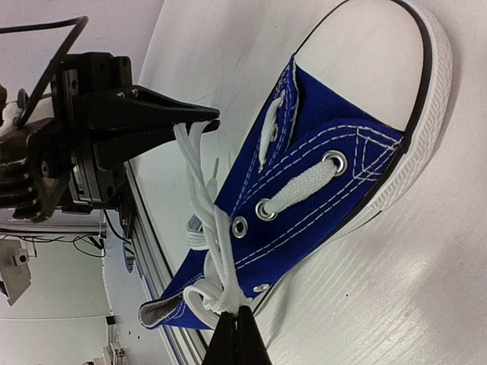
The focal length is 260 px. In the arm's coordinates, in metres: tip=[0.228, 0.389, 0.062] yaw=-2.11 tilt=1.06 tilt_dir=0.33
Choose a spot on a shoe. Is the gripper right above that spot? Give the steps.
Shoe: at (342, 137)
Going straight down, the gripper lands at: (336, 283)
Gap right in the image ≈ 0.034 m
Gap up in the image ≈ 0.066 m
Image right, in the arm's axes = (cos(yaw), sin(yaw)) = (cos(-2.11), sin(-2.11)) = (-0.513, -0.858)
Image up, in the arm's axes = (-sin(yaw), cos(yaw)) = (0.858, -0.513)
Move = gap right × image right + gap up × image up = 0.034 × (-0.513, -0.858) + 0.066 × (0.858, -0.513) = (0.039, -0.063) m
New position = tip + move = (0.228, 0.389) + (0.039, -0.063) = (0.267, 0.326) m
Distance to move = √(0.039² + (-0.063)²) = 0.074 m
Lined up (within 0.02 m)? 0.074 ≥ 0.02, so no
